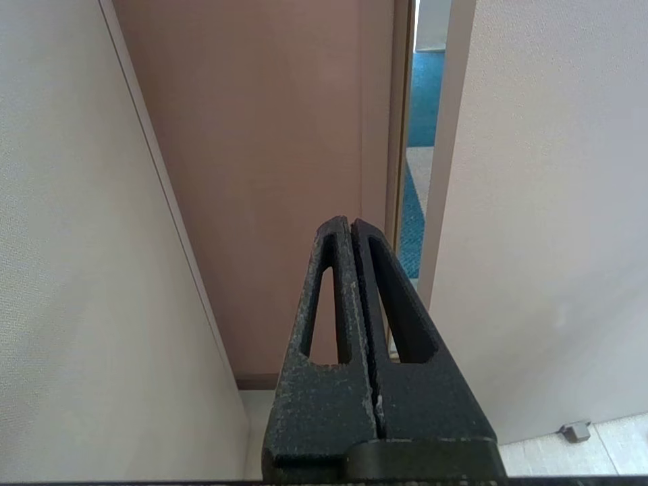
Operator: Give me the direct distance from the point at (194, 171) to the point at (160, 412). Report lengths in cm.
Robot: approx 33.8 centimetres
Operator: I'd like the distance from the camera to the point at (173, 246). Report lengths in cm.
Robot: Close to 61.8 centimetres.
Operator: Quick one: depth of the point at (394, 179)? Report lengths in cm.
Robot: I'd estimate 63.4 centimetres.
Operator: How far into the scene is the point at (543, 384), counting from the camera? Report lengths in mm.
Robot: Its depth is about 720 millimetres.
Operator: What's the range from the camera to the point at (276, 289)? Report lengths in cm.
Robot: The depth is 81.1 centimetres.
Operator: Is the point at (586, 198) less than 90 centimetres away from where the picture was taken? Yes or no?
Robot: yes
